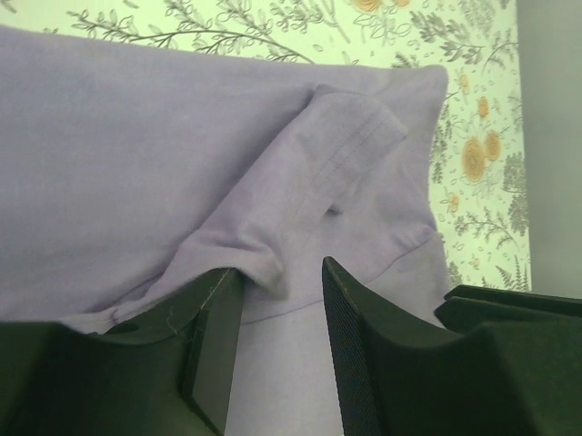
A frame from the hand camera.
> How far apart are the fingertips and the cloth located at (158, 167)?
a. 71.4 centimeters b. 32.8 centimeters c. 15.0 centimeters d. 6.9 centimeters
d
